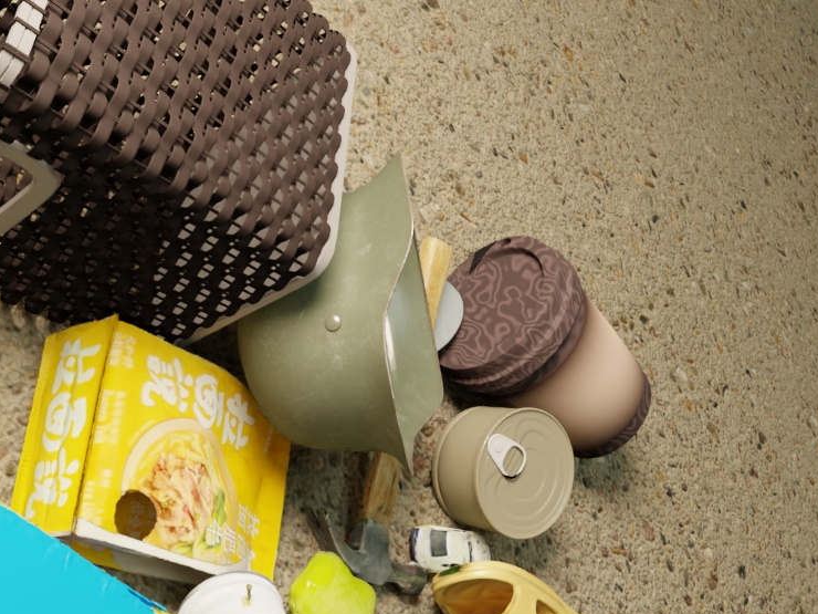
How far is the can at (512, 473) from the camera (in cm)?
100.9
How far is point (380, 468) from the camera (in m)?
0.92
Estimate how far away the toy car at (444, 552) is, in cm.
98.6
